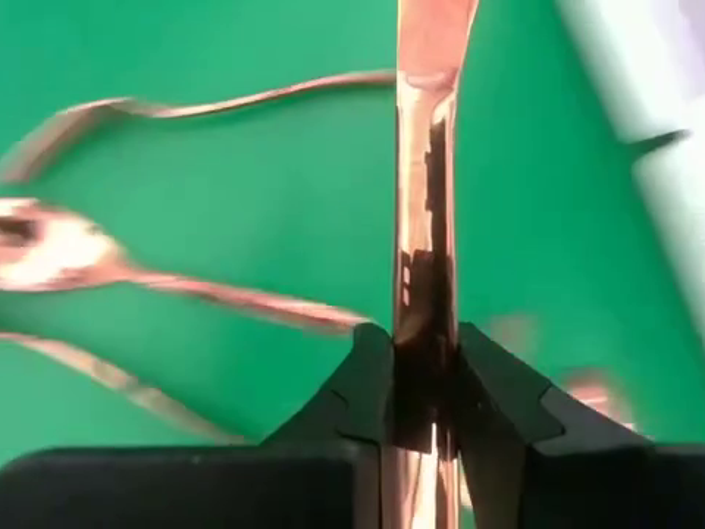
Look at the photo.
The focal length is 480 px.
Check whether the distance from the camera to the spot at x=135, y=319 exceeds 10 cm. Yes.
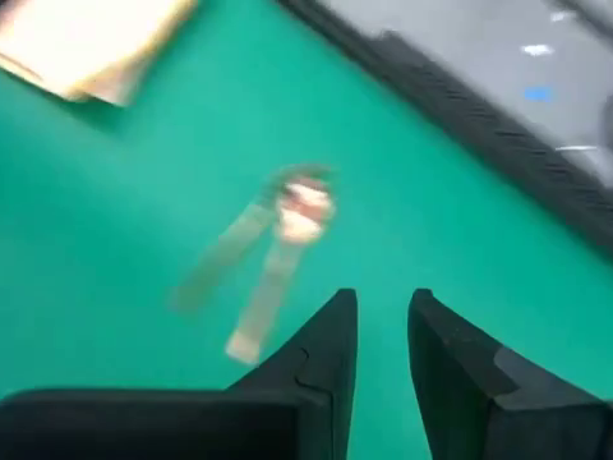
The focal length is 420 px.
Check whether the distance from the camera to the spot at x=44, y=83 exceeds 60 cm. No.
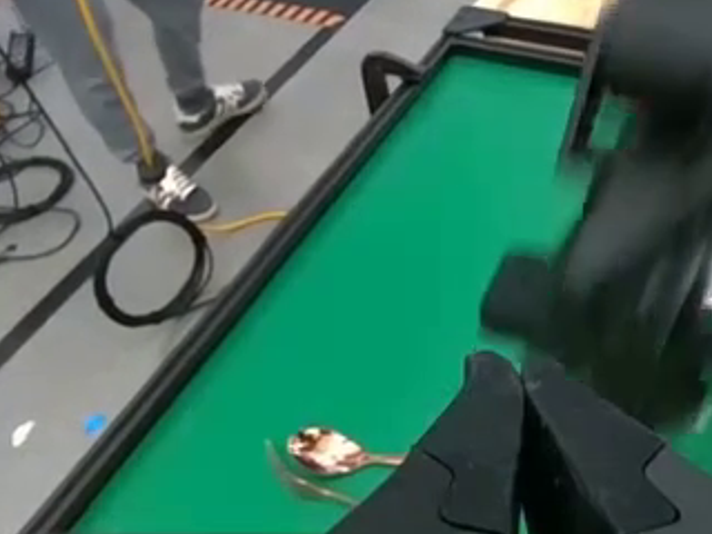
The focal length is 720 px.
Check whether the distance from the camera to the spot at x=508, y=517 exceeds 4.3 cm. Yes.
